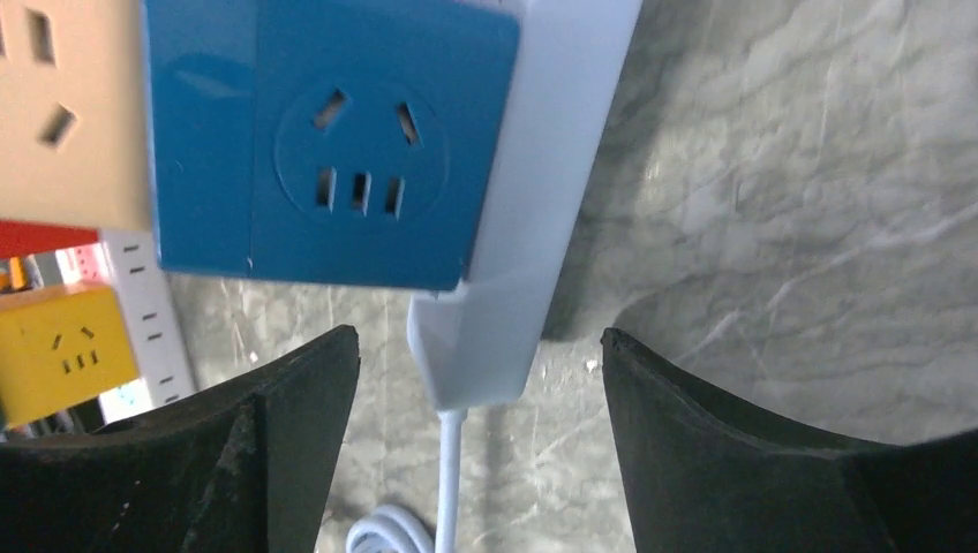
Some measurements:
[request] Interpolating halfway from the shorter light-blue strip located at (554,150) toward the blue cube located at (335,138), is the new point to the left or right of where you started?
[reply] left
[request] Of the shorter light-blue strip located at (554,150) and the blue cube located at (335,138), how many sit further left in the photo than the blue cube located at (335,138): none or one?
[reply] none
